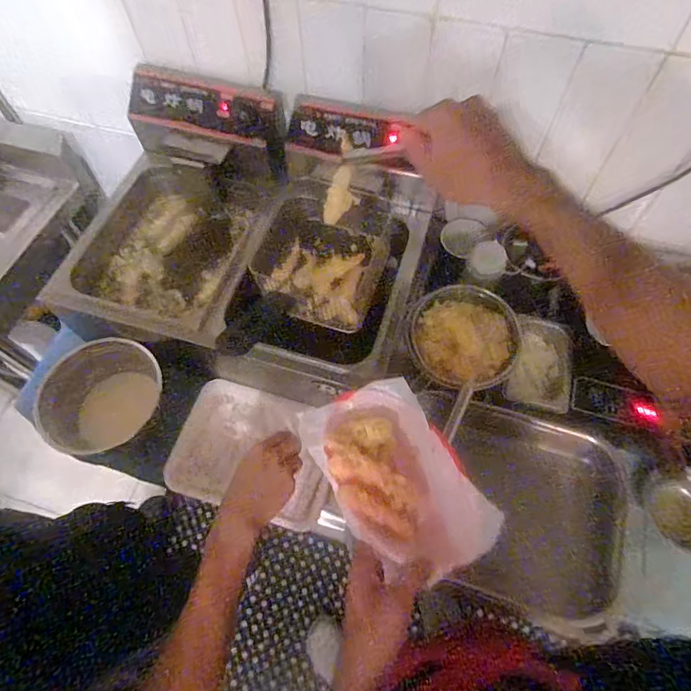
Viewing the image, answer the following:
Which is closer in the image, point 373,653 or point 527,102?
point 373,653

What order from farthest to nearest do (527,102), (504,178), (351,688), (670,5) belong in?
(504,178) → (527,102) → (670,5) → (351,688)

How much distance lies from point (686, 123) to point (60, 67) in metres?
1.143

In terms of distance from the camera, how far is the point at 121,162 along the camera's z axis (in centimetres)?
108.9

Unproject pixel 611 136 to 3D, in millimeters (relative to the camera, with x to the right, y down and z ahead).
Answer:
(411, -324, 705)

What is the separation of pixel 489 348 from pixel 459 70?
0.432 m

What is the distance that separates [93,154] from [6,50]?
0.770 feet

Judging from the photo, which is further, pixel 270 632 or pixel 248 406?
pixel 248 406

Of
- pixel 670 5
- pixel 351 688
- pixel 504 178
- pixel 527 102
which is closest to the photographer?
pixel 351 688

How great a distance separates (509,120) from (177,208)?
620 millimetres

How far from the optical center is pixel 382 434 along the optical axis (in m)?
0.525

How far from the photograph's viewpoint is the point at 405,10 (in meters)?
0.648

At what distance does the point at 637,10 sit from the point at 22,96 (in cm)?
116.9

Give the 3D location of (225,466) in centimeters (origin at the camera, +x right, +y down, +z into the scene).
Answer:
(-20.1, 20.2, 76.2)

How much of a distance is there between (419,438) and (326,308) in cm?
27.6

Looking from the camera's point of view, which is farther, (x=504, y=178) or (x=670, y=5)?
(x=504, y=178)

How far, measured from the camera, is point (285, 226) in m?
0.787

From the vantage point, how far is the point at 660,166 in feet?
2.330

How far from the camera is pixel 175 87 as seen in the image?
32.12 inches

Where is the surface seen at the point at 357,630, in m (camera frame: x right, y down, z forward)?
(0.012, 0.272, 0.434)

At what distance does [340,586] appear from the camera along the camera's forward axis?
1.476 ft

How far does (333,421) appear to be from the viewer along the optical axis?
1.783ft

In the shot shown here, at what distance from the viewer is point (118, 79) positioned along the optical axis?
926 mm
